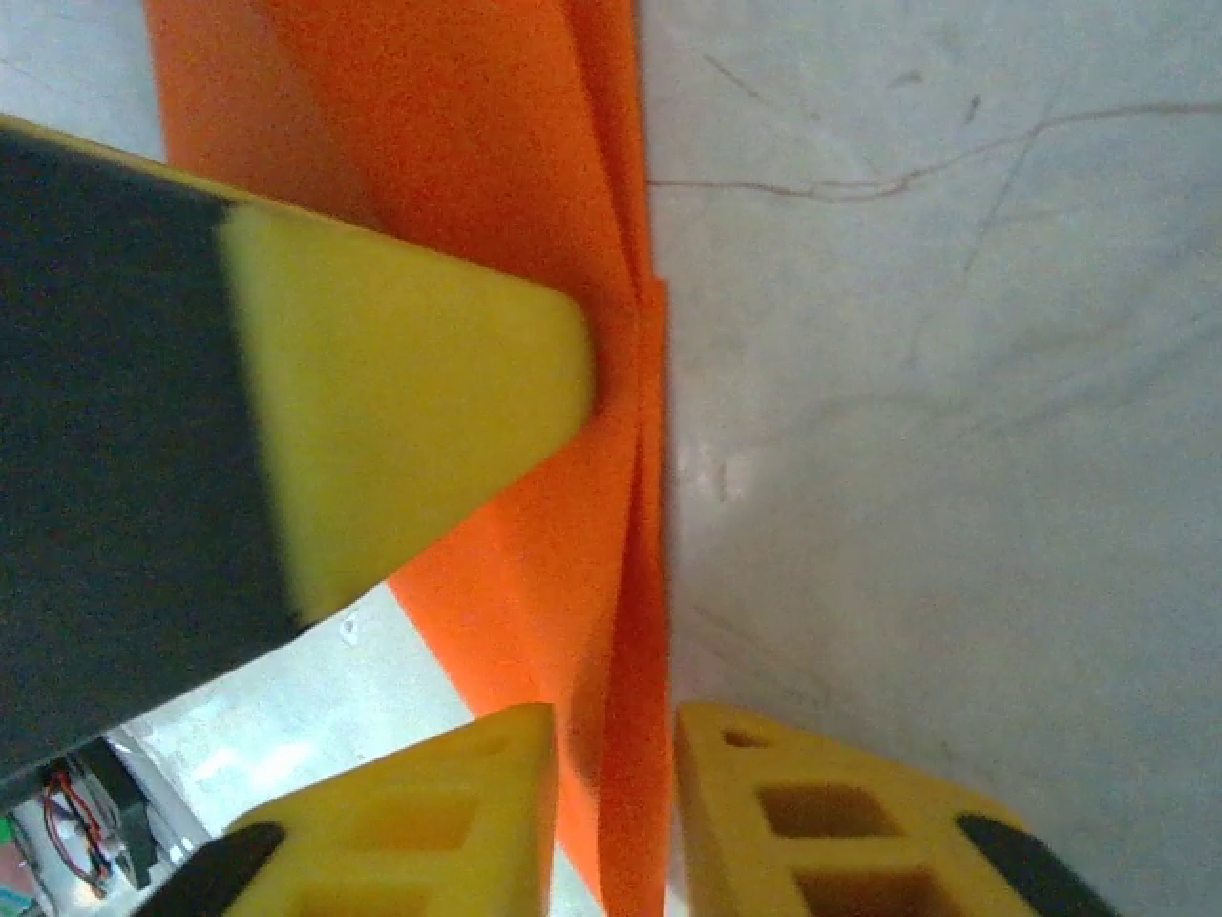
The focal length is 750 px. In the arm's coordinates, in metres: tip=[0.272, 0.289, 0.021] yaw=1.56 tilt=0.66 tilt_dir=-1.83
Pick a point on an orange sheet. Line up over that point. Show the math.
Orange sheet: at (472, 128)
Going straight down, the gripper lands at: (633, 727)
Gap right in the picture ≈ -0.021 m
Gap up in the picture ≈ 0.072 m
Picture right, in the arm's axes = (cos(yaw), sin(yaw)) = (cos(1.56), sin(1.56)) = (0.011, 1.000)
Picture up, in the arm's axes = (-sin(yaw), cos(yaw)) = (-1.000, 0.011)
Move = gap right × picture right + gap up × picture up = -0.021 × (0.011, 1.000) + 0.072 × (-1.000, 0.011) = (-0.072, -0.020) m
New position = tip + move = (0.272, 0.289) + (-0.072, -0.020) = (0.200, 0.269) m
Distance to move = √((-0.072)² + (-0.020)²) = 0.075 m
Lined up before moving (within 0.02 m)? 0.075 ≥ 0.02, so no
